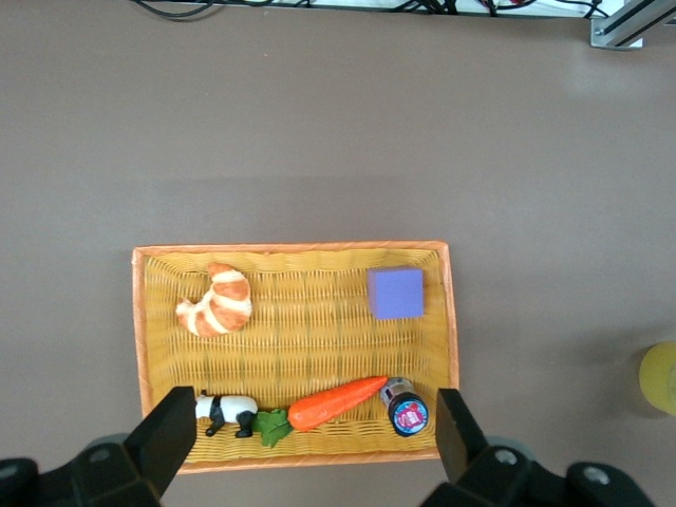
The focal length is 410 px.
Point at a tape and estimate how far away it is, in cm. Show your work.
Pixel: (660, 377)
Edge pixels: (656, 343), (656, 409)
Apparent size = 409 - 343 = 66 px
Real size ~ 9.6 cm
Distance = focal length * real size / apparent size = 410 * 9.6 / 66 = 59.6 cm
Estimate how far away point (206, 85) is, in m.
0.561
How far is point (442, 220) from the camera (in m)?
0.590
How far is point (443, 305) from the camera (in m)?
0.533
